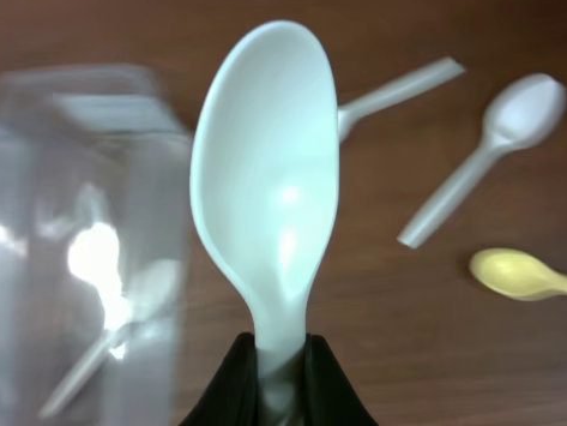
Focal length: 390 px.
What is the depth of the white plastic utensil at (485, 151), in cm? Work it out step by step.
True size ≈ 17.6 cm
Edge pixels: (398, 239), (556, 81)
Apparent size = √((556 - 398)² + (239 - 81)²) = 223 px
Depth = focal length · true size / apparent size = 390 · 17.6 / 223 = 30.8 cm
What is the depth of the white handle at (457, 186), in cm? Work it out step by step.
True size ≈ 10.4 cm
Edge pixels: (405, 244), (492, 149)
Apparent size = √((492 - 405)² + (244 - 149)²) = 129 px
Depth = focal length · true size / apparent size = 390 · 10.4 / 129 = 31.4 cm
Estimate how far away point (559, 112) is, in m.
0.308
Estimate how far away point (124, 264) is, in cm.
35.0
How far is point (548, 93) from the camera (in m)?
0.306
